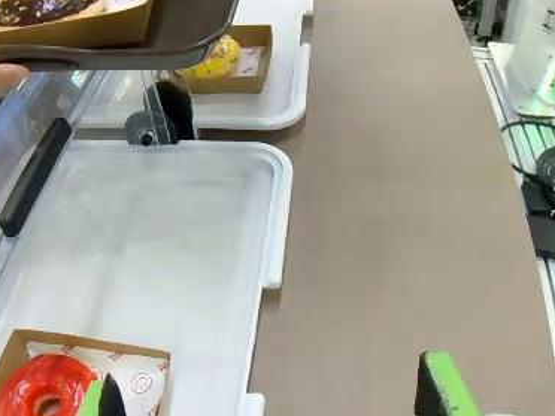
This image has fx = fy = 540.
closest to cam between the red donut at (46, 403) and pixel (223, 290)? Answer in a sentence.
The red donut at (46, 403) is closer.

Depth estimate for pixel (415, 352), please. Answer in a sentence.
The depth is 450 millimeters.

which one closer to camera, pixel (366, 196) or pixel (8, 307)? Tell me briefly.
Pixel (8, 307).

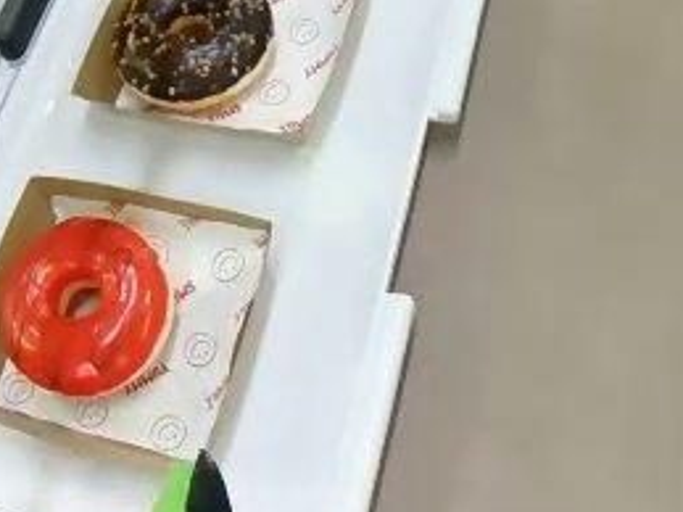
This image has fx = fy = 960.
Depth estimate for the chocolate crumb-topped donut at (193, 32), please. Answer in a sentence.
The depth is 531 millimeters.

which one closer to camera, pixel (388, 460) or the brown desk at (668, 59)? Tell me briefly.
Pixel (388, 460).

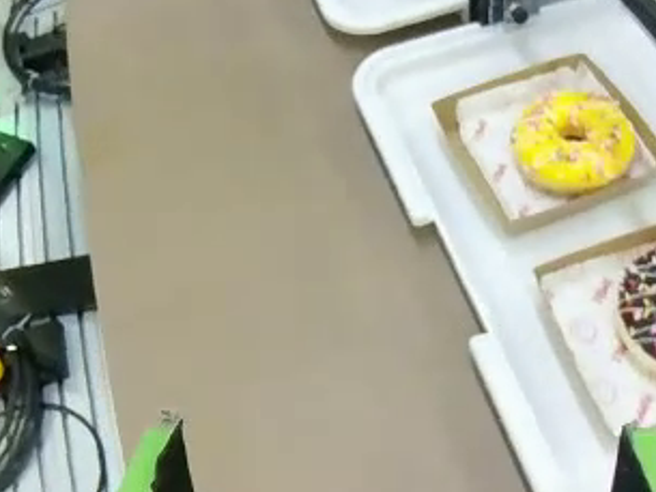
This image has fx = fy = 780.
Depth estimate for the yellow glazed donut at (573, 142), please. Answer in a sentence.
The depth is 552 millimeters.

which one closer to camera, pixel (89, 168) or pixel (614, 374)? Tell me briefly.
Pixel (614, 374).

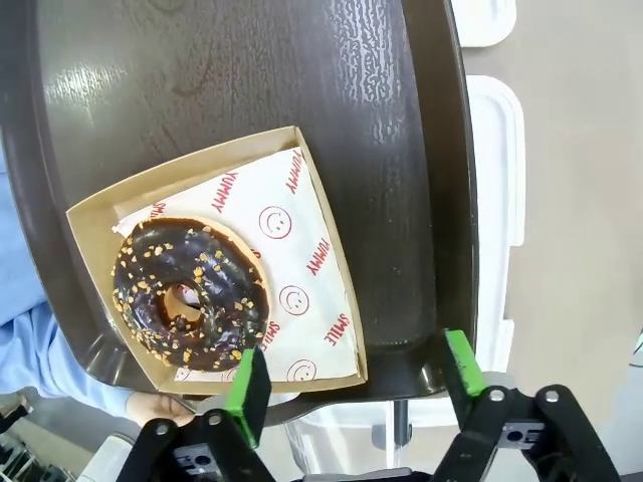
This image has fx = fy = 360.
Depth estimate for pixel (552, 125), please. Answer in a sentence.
The depth is 345 millimeters.

